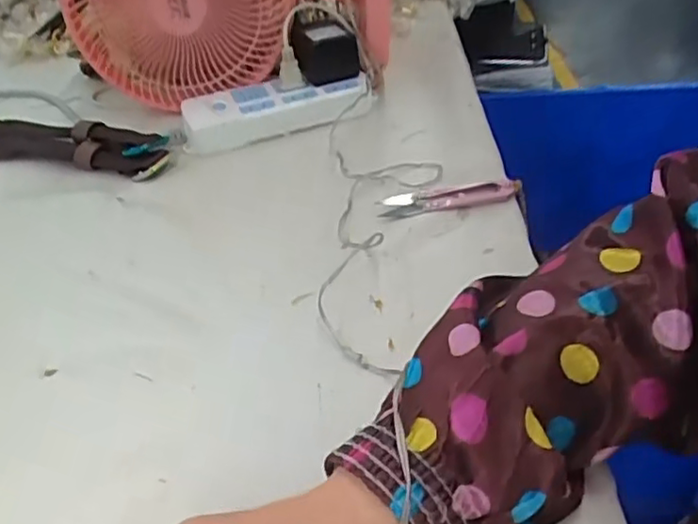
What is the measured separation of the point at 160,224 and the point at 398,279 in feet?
0.683

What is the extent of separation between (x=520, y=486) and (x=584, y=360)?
70 millimetres

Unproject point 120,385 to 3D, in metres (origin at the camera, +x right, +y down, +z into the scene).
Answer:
(-0.137, 0.074, 0.369)

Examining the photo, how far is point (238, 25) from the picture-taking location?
65.1 cm

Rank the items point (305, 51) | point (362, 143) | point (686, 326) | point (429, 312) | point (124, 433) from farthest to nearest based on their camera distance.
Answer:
point (305, 51) → point (362, 143) → point (429, 312) → point (124, 433) → point (686, 326)

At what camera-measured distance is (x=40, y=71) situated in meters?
0.814

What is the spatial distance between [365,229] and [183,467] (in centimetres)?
21.9

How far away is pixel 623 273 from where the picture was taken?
0.300 metres

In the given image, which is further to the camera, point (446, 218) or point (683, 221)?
point (446, 218)

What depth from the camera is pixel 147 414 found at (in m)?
0.352

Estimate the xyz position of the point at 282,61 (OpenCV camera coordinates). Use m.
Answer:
(-0.068, -0.202, 0.634)

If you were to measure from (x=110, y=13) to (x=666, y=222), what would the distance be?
22.96 inches

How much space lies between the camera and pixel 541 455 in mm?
245

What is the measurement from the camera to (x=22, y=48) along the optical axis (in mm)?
856

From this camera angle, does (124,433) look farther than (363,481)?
Yes

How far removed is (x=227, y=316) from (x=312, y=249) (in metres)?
0.086

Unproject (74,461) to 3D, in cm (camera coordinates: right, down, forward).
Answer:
(-14.7, 10.7, 33.1)

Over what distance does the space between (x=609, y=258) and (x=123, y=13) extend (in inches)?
21.65

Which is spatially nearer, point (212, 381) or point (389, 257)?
point (212, 381)

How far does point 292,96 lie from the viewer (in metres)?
0.611

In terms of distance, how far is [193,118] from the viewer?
1.958 ft

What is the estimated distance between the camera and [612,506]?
0.293 m

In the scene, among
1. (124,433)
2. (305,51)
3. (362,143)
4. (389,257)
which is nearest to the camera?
(124,433)
